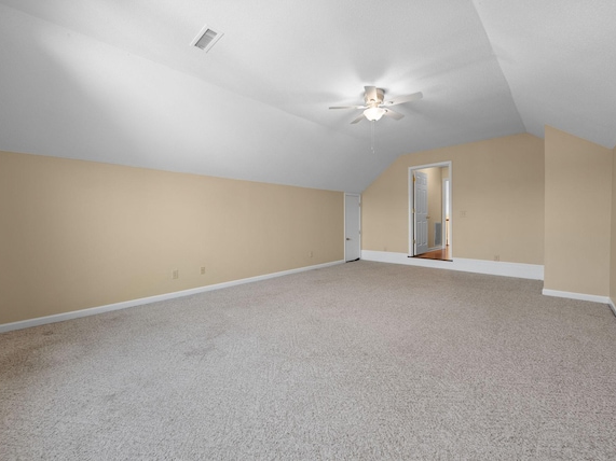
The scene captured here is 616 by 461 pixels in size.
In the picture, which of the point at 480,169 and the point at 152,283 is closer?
the point at 152,283

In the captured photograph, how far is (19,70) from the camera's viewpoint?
2407 millimetres

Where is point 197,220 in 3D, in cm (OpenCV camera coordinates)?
(-177, -16, 451)

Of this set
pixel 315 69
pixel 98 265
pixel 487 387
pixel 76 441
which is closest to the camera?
pixel 76 441

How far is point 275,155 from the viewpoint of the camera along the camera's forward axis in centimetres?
490

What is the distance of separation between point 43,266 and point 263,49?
11.1ft

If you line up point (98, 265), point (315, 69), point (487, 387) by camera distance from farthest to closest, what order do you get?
1. point (98, 265)
2. point (315, 69)
3. point (487, 387)

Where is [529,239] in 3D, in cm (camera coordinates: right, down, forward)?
(411, 17, 534)

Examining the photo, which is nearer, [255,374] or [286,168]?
[255,374]

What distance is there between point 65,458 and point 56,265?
105 inches

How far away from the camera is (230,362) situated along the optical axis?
229 cm

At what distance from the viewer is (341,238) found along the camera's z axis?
23.8 ft

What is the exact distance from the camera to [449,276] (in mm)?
5574

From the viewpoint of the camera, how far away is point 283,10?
2.08 metres

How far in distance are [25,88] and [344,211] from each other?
5.98 metres

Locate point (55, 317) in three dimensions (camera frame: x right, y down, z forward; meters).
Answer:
(-2.94, 1.01, 3.24)

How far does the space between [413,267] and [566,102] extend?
4161 millimetres

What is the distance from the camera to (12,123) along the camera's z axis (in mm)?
2768

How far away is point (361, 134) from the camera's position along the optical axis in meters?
5.24

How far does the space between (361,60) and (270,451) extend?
318 cm

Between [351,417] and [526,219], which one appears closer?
[351,417]

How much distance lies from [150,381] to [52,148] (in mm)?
2906

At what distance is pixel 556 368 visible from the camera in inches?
85.5
